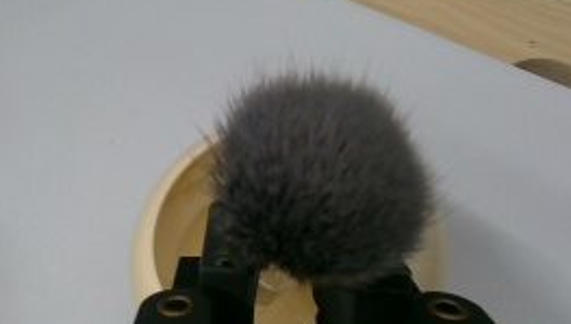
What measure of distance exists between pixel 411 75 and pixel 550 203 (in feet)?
0.344

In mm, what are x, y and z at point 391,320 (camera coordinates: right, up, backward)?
(17, -25, -76)

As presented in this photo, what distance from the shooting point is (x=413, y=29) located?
0.316 m

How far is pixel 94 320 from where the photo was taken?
235 mm

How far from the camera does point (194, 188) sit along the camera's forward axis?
0.550 ft

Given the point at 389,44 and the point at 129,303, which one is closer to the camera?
the point at 129,303

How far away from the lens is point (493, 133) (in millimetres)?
267

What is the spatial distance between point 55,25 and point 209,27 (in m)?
0.137

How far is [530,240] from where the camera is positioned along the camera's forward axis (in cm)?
23.2

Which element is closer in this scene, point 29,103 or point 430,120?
point 430,120

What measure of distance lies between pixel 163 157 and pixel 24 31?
0.653 feet

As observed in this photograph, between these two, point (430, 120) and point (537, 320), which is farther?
point (430, 120)

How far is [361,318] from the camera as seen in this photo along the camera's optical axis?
75 millimetres

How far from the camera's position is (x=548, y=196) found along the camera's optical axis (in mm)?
243

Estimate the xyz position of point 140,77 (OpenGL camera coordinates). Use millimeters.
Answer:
(-103, 60, -329)

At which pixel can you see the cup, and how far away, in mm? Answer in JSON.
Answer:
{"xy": [179, 218], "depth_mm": 161}

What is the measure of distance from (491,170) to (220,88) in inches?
6.59

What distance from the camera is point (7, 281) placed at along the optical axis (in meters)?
0.255
